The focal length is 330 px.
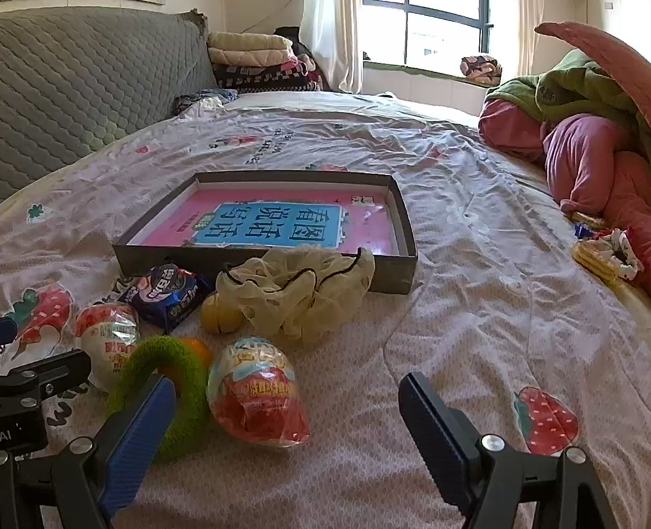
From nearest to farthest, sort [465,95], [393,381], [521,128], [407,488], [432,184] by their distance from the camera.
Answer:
1. [407,488]
2. [393,381]
3. [432,184]
4. [521,128]
5. [465,95]

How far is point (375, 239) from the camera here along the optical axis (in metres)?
0.35

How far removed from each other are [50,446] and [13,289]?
229mm

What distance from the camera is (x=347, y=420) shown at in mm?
181

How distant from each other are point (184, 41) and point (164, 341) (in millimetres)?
1781

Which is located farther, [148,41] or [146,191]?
[148,41]

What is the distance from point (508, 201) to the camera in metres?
0.48

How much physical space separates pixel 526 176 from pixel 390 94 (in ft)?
6.46

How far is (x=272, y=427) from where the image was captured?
0.488 ft

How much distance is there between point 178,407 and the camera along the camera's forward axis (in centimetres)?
15.4

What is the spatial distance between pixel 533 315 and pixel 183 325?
32.1cm

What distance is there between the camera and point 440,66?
98.01 inches

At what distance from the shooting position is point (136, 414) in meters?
0.07

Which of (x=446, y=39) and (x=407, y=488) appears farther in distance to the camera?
(x=446, y=39)

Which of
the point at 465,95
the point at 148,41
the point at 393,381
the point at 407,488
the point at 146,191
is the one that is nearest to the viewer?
the point at 407,488

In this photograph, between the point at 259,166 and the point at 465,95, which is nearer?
the point at 259,166

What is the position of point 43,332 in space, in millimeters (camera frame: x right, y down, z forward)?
(-254, 57, 207)

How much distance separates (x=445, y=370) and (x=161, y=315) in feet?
0.71

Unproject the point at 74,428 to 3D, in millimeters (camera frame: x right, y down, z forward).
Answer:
(-167, 109, 148)

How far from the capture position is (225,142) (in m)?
0.68

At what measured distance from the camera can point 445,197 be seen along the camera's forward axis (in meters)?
0.48

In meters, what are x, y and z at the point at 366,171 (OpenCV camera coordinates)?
(0.077, -0.168, 0.569)

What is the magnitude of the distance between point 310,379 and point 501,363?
147mm
